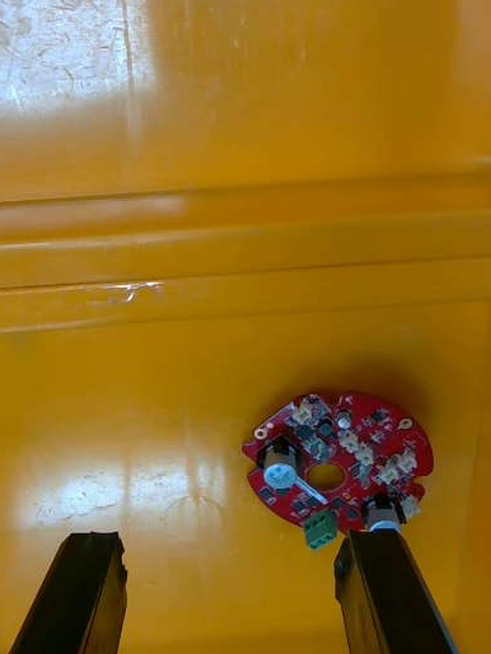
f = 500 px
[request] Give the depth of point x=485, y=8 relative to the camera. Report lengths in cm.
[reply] Somewhere near 19.1 cm.
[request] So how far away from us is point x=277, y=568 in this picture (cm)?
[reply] It's roughly 28.9 cm from the lens.
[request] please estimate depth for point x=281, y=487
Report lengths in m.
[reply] It's 0.239 m away.
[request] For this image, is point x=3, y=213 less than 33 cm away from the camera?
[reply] Yes
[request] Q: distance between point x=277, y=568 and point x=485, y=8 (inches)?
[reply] I get 11.4 in.
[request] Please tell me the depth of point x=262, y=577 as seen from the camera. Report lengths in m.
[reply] Estimated at 0.290 m.
